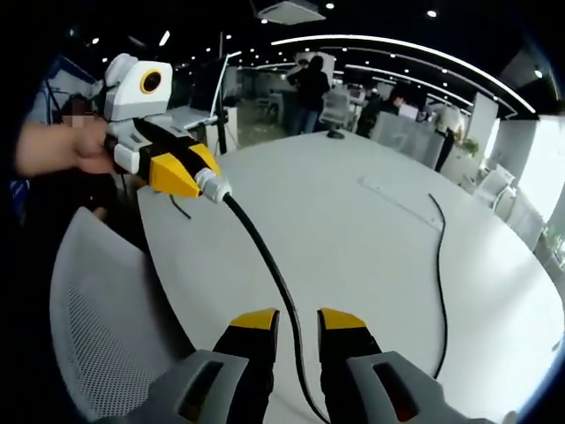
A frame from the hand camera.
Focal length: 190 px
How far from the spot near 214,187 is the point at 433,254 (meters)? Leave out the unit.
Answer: 0.453
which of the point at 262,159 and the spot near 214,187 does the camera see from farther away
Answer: point at 262,159
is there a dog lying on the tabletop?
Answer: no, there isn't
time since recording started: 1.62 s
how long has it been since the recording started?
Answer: it's been 1.62 s since the recording started.
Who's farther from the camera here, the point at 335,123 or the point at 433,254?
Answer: point at 335,123
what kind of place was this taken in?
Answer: it looks like a big open office with a dark ceiling and strip lights.
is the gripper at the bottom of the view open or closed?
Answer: it's open
